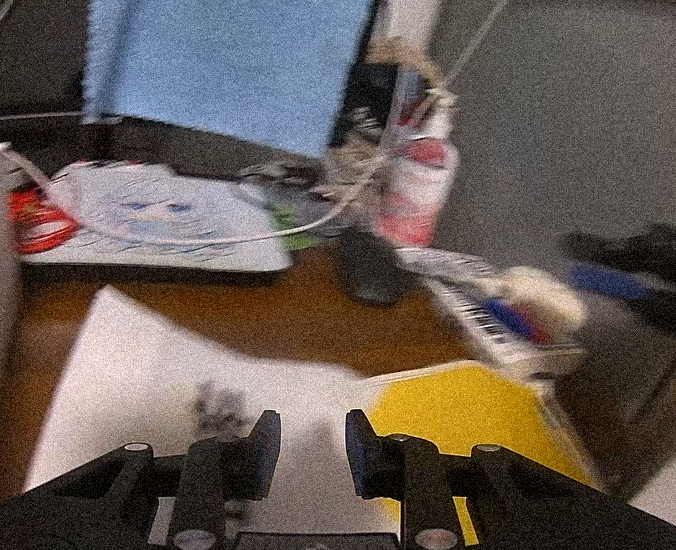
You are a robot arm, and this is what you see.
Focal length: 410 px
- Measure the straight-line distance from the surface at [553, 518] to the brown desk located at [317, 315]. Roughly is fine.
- Close to 11 inches.
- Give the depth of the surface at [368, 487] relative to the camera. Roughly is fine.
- I'd estimate 4 inches.
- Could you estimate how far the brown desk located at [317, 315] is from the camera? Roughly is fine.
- It's roughly 13 inches from the lens.
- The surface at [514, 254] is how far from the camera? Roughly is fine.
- Maybe 18 inches.
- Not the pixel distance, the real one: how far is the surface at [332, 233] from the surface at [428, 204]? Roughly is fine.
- ~5 inches
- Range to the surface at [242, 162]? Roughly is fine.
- Estimated at 21 inches.
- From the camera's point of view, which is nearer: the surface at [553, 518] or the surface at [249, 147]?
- The surface at [553, 518] is closest.
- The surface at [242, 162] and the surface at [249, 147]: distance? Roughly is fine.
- Best guess: 1 inch.
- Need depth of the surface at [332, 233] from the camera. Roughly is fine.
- Looks like 17 inches.
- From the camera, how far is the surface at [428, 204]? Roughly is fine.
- The depth is 19 inches.
